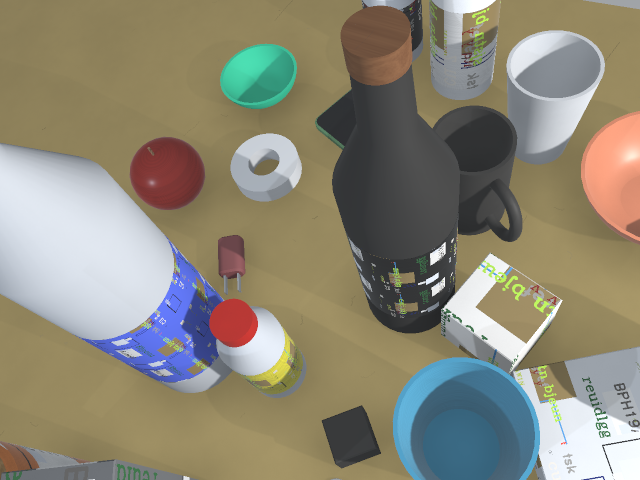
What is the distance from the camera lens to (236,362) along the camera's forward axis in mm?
411

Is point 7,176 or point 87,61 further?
point 87,61

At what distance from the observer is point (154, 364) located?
1.408ft

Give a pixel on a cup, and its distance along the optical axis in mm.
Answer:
(465, 423), 454 mm

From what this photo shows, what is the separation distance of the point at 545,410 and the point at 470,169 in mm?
225

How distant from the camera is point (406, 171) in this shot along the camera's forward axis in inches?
12.18

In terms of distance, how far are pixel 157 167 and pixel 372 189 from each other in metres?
0.292

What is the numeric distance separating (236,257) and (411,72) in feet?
1.025

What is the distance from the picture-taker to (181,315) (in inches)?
15.95

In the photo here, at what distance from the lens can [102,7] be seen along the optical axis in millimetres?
768

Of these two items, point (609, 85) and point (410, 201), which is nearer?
point (410, 201)

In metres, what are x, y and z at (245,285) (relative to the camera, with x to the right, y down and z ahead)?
(-0.069, 0.042, 0.548)

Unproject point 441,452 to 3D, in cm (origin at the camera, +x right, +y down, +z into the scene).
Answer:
(9.2, 16.2, 44.8)

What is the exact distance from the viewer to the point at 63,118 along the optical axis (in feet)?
2.263

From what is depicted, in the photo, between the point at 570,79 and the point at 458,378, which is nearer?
the point at 458,378

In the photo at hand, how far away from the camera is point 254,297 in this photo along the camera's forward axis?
540mm

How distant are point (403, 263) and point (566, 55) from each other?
26.1 cm

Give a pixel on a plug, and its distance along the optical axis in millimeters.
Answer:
(231, 259), 542 millimeters

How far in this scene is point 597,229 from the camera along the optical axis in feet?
1.670
